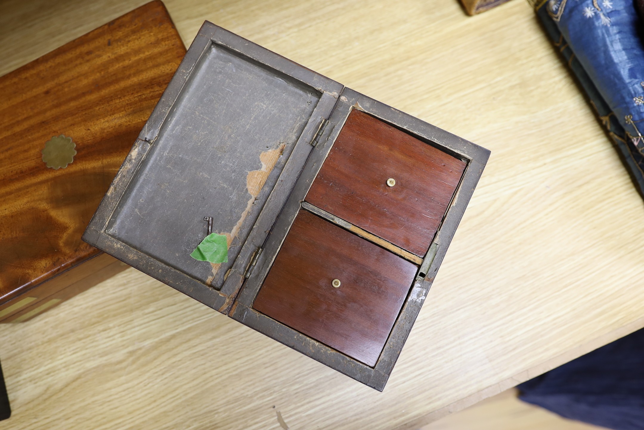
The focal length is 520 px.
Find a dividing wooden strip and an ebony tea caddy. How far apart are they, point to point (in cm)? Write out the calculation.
Dividing wooden strip: at (362, 233), depth ≈ 39.4 cm
Ebony tea caddy: at (289, 202), depth ≈ 39.4 cm
Offset in the image plane ≈ 6.0 cm
Depth offset = 39.4 - 39.4 = 0.0 cm
Distance = sqrt(offset in the image plane^2 + depth offset^2) = sqrt(6.0^2 + 0.0^2) = 6.0 cm
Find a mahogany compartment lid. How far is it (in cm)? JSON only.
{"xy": [329, 304], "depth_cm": 39.2}
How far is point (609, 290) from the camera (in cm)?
56.5
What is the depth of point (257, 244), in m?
0.390
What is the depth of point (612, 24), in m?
0.540
